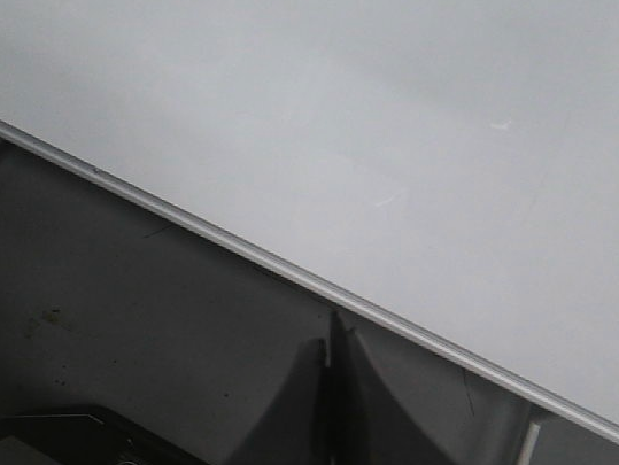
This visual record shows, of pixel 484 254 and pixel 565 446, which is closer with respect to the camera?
pixel 484 254

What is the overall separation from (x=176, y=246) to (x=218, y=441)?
1.351ft

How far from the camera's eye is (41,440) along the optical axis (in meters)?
0.937

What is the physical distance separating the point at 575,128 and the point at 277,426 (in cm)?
33.3

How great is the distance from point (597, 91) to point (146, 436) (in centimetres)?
96.6

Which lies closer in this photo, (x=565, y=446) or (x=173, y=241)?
(x=565, y=446)

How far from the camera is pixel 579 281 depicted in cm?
40.2

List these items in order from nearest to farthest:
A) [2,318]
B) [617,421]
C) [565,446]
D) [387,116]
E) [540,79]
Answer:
1. [540,79]
2. [387,116]
3. [617,421]
4. [565,446]
5. [2,318]

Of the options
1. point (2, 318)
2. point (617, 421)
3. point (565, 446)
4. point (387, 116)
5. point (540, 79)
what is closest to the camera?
point (540, 79)

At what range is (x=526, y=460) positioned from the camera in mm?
996

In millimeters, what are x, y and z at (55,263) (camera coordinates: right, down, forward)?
(-539, 66, 1226)

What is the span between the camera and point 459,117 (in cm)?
37.5

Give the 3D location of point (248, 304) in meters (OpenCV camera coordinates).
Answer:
(-0.128, 0.152, 1.194)

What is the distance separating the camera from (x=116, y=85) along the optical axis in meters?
0.473

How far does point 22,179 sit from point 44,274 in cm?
23.6

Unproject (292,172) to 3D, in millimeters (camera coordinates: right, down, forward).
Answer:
(-14, -48, 449)

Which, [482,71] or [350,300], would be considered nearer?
[482,71]

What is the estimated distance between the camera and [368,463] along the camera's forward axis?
7.1 centimetres

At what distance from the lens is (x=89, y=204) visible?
1270mm

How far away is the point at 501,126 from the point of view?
368 millimetres

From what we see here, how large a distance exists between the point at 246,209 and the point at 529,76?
247mm

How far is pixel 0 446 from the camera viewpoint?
830 millimetres

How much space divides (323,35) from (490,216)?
173 mm
